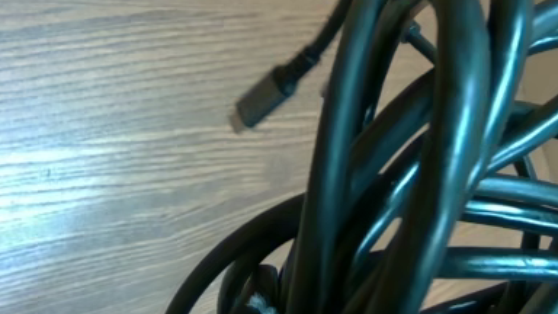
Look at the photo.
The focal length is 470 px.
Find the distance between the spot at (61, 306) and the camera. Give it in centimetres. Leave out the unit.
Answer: 36.8
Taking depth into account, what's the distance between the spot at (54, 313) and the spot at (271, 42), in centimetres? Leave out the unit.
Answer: 32.4
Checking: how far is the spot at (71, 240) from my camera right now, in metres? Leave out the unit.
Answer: 0.380
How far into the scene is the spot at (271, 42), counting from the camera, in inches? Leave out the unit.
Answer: 20.4
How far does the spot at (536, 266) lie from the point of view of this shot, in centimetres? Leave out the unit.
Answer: 9.0
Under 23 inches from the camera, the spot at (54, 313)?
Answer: yes
